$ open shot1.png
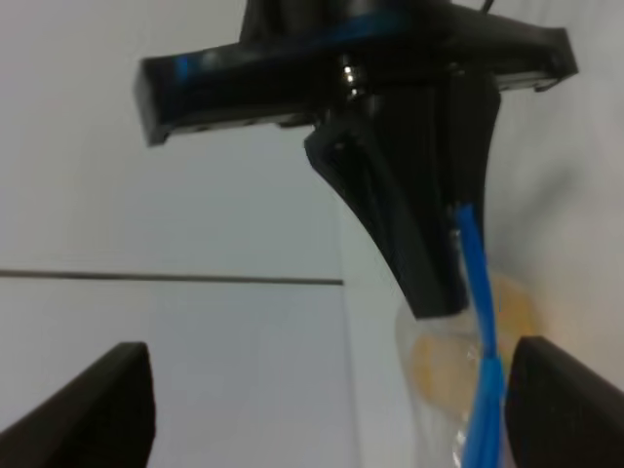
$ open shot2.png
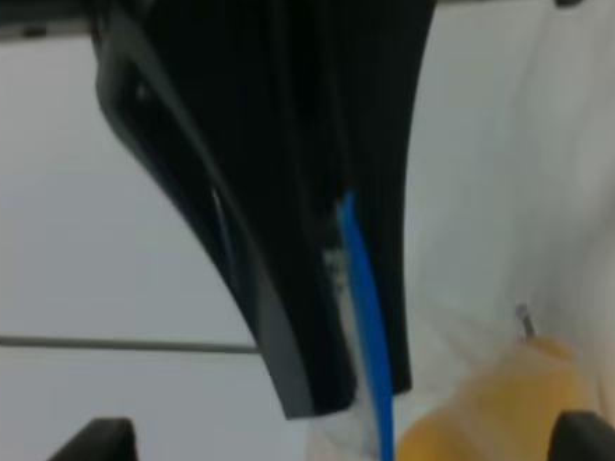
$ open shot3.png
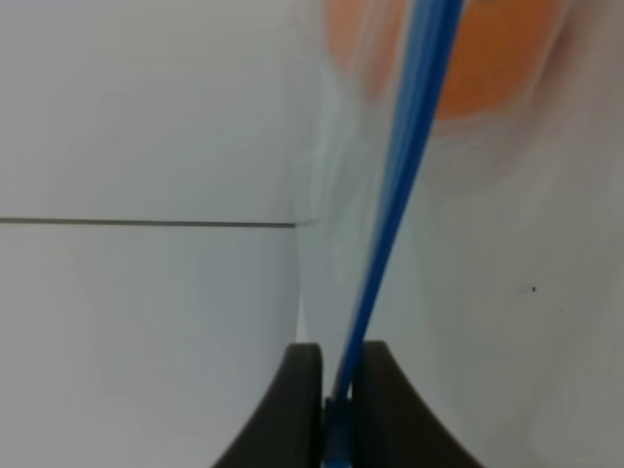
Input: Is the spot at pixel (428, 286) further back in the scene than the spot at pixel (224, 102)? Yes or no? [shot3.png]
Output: no
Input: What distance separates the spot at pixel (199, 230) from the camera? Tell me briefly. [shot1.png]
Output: About 63.0cm from the camera.
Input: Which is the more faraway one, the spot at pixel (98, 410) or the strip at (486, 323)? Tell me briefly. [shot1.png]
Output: The more distant is the strip at (486, 323).
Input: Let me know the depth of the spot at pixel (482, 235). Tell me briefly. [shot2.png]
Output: Looks like 39.4cm.
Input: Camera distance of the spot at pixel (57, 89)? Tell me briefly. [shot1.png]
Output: Around 60.9cm.
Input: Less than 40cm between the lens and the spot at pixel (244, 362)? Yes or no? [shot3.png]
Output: no
